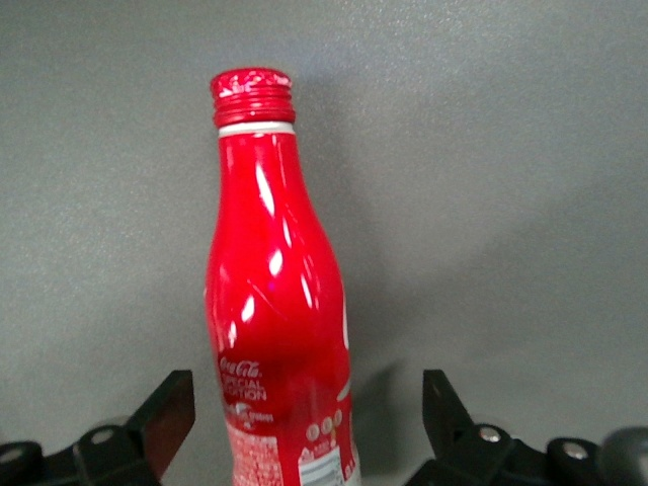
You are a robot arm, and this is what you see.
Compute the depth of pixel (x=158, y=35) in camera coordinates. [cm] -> 15.7 centimetres.
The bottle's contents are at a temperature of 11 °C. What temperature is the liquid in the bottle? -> The liquid in the bottle is at 11 °C.
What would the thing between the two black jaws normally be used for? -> It is normally used to hold a drink.
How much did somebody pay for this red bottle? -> Can't tell from the photo.
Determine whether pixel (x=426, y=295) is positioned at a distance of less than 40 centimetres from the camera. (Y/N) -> Y.
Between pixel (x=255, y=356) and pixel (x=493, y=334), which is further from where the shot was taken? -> Pixel (x=493, y=334).
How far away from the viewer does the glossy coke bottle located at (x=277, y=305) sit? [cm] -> 12.0 centimetres.
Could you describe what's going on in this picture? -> A shiny red Coca-Cola bottle with a red cap is in front of a plain grey surface. Two black gripper fingers are on either side of it at the bottom of the view. Soft shadows fall on the grey surface to the right.
